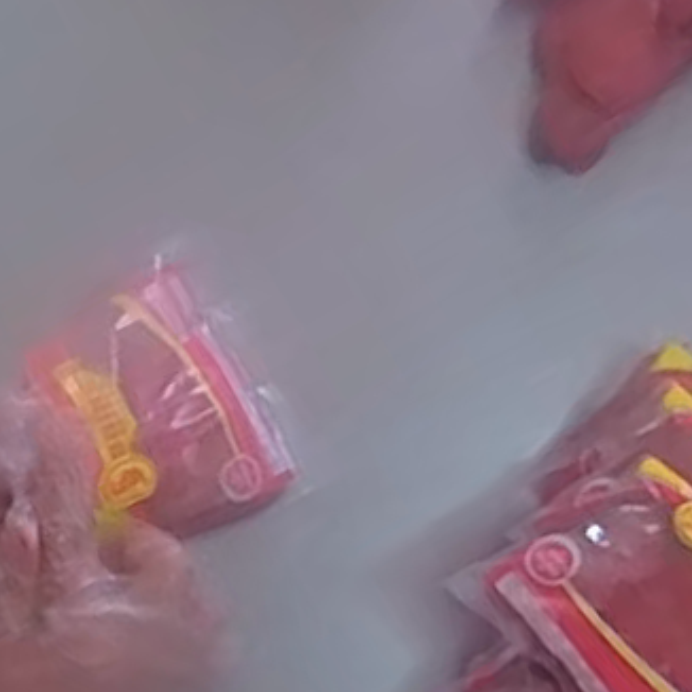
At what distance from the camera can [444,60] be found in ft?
2.25

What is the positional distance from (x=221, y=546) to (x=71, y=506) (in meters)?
0.11

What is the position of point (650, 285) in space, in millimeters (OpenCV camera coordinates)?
(154, -31, 661)

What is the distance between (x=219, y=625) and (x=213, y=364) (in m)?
0.14

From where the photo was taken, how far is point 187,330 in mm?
614

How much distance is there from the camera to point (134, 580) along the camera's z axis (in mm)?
528

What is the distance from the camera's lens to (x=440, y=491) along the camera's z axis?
2.056ft

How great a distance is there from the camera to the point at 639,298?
0.66 metres

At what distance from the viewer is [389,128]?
26.96 inches

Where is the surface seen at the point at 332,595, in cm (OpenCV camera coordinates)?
(-0.8, 12.5, 61.5)

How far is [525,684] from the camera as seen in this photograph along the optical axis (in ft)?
1.76

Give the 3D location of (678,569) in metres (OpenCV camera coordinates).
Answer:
(0.134, 0.093, 0.526)

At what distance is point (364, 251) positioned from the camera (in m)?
0.67

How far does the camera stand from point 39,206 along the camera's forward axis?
66.3 centimetres
